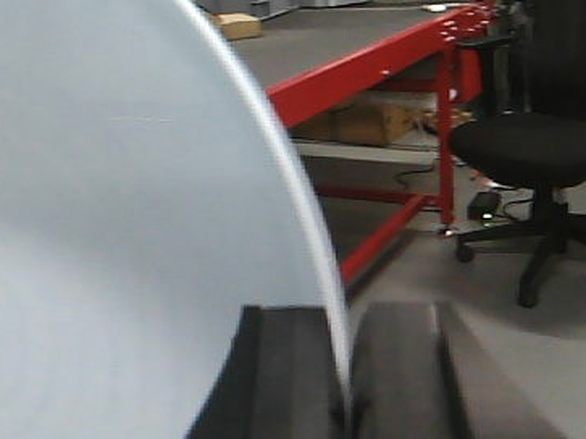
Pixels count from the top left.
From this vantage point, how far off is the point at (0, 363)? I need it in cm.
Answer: around 16.3 centimetres
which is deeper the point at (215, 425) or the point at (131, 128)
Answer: the point at (131, 128)
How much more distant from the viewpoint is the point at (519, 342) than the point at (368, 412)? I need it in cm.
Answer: around 195.6 centimetres
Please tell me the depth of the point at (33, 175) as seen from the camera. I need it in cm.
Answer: around 15.5 centimetres
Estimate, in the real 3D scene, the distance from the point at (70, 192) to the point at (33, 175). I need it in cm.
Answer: around 0.9 centimetres
